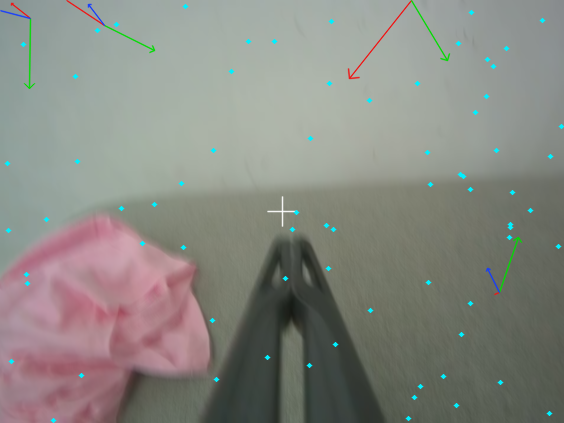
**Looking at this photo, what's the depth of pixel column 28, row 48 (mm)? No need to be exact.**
I'd estimate 505mm.

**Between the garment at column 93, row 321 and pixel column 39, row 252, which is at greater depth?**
Pixel column 39, row 252 is the more distant one.

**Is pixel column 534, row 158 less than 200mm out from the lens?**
no

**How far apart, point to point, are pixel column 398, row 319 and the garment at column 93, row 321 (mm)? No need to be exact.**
Somewhere around 237mm.

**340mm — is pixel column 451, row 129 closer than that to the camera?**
no

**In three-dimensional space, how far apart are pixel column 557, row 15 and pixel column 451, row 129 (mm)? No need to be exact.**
About 241mm.

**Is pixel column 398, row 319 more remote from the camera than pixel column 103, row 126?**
no

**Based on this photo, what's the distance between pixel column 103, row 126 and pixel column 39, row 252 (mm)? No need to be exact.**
About 367mm.

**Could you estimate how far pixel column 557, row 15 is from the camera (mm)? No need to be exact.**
Somewhere near 424mm.

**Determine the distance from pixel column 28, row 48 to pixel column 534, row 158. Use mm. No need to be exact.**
My estimate is 996mm.

